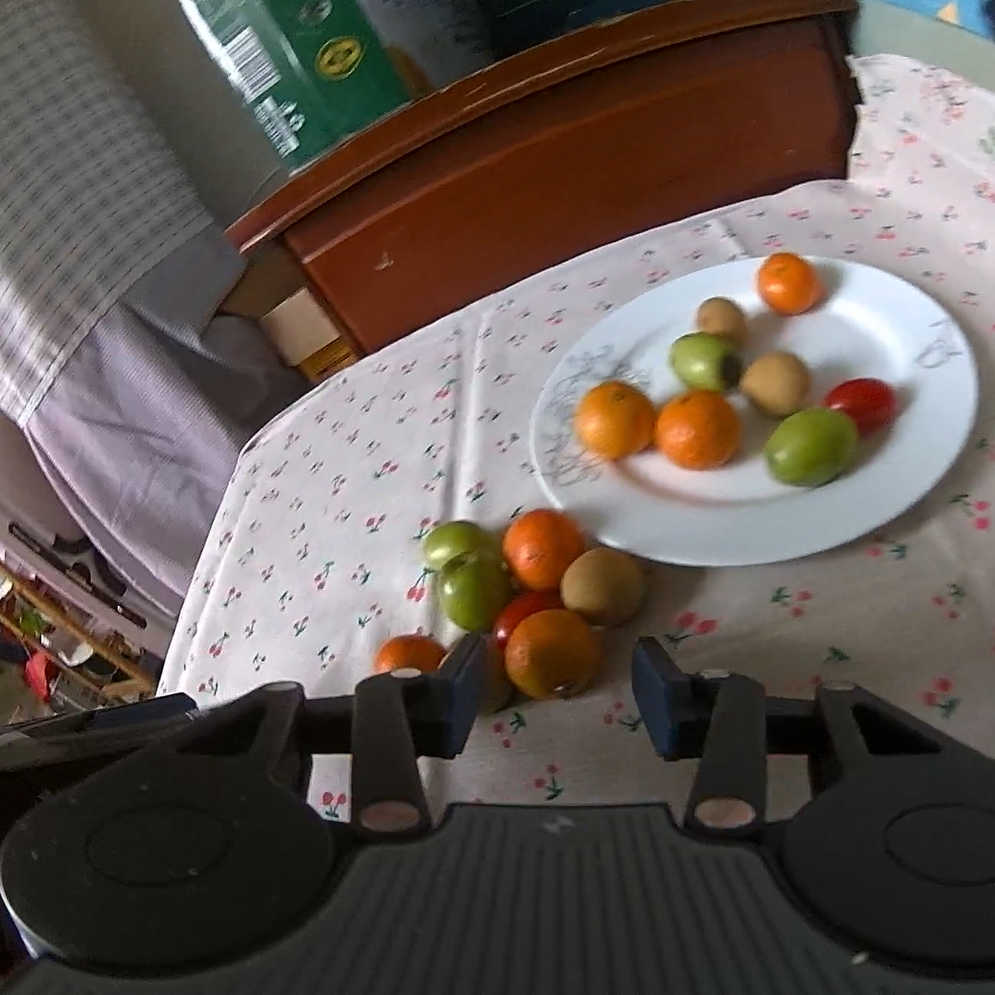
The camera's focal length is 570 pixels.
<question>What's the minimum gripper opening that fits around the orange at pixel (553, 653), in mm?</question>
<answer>About 31 millimeters, judging by the image.</answer>
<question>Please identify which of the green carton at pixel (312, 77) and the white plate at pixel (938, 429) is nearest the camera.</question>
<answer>The white plate, I think.</answer>
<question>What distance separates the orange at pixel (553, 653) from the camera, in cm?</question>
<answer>Depth: 17.2 centimeters.</answer>
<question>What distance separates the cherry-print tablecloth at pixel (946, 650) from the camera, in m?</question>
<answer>The cherry-print tablecloth at pixel (946, 650) sits about 0.140 meters away.</answer>
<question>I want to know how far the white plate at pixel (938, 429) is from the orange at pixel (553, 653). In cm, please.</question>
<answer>Looks like 16.1 centimeters.</answer>
